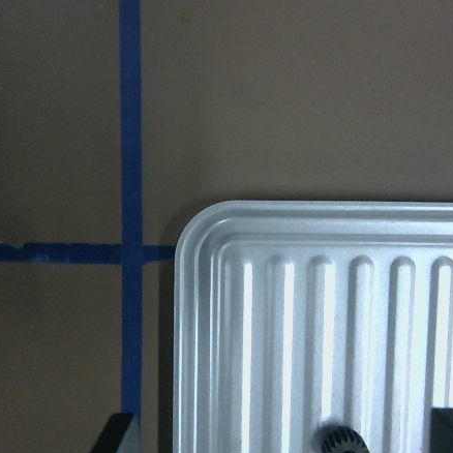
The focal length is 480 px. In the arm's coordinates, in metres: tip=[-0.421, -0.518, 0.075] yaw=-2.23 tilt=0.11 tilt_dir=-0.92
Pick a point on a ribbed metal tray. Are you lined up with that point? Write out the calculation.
Ribbed metal tray: pixel (366, 237)
Where the gripper would land: (265, 364)
Gap right in the image ≈ 0.051 m
Gap up in the image ≈ 0.062 m
Image right, in the arm's axes = (cos(yaw), sin(yaw)) = (cos(-2.23), sin(-2.23)) = (-0.612, -0.790)
Image up, in the arm's axes = (-sin(yaw), cos(yaw)) = (0.790, -0.612)
Move = gap right × image right + gap up × image up = 0.051 × (-0.612, -0.790) + 0.062 × (0.790, -0.612) = (0.018, -0.078) m
New position = tip + move = (-0.421, -0.518) + (0.018, -0.078) = (-0.403, -0.596) m
Length of the move = √(0.018² + (-0.078)²) = 0.080 m
Lined up (within 0.02 m)? 0.080 ≥ 0.02, so no
